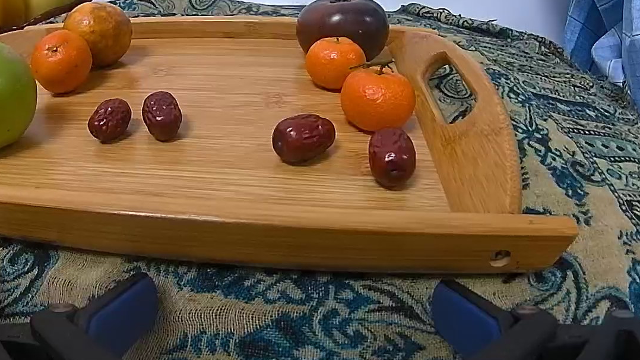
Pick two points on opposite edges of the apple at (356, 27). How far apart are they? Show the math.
Physical span ≈ 6.5 cm
Edge pixels: (297, 22), (388, 31)
Span in the image = √((388 − 297)² + (31 − 22)²) = 91 px
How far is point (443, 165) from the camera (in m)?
0.203
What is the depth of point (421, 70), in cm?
28.6
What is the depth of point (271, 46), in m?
0.342
